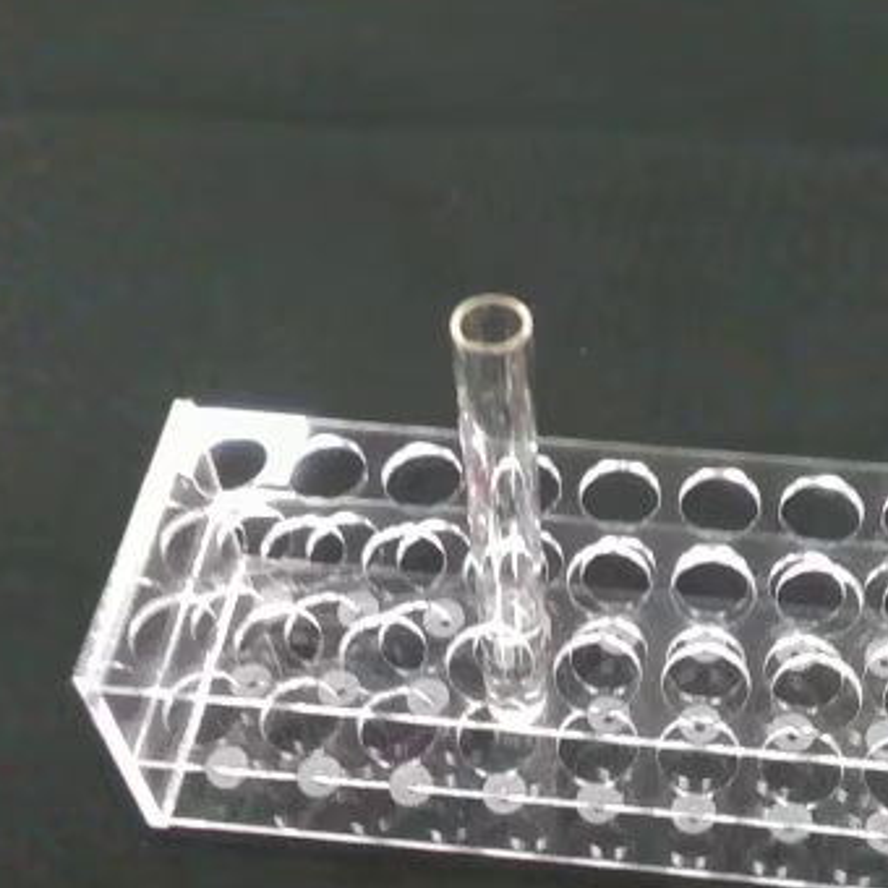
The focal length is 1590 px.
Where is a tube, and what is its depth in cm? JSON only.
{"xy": [489, 325], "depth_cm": 31.3}
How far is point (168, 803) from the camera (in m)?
0.403
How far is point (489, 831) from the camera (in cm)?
39.9
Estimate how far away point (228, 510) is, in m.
0.391
